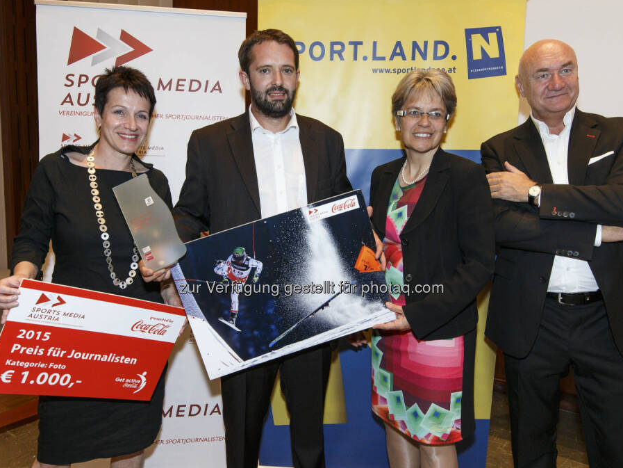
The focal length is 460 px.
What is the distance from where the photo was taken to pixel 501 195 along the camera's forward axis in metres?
1.97

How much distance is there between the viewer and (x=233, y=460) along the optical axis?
6.26 feet

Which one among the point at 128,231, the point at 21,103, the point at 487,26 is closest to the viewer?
the point at 128,231

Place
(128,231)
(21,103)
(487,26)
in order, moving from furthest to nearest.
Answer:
(21,103)
(487,26)
(128,231)

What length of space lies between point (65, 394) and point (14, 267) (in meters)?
0.51

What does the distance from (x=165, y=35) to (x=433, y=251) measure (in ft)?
6.76

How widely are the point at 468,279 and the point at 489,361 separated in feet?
3.91

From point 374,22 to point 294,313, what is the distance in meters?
1.87

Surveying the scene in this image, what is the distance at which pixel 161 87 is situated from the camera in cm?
277

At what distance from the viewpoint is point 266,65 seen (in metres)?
1.93

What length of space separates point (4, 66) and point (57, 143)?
122 inches

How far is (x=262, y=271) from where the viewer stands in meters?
1.74

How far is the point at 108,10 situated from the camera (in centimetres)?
269

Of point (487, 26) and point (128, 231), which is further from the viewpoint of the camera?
point (487, 26)

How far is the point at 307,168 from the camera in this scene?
1.94m

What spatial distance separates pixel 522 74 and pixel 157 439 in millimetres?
2935

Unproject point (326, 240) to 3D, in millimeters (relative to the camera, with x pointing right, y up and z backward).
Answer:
(56, -24, -1741)

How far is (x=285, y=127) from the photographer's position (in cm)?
200

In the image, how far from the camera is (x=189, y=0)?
4.69 meters

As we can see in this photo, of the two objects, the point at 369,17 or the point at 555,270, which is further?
the point at 369,17

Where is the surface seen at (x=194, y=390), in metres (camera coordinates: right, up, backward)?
(-0.73, -0.98, -2.89)

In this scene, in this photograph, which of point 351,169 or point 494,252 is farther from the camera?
point 351,169

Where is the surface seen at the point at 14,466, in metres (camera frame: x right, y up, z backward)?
(-1.92, -1.50, -2.98)
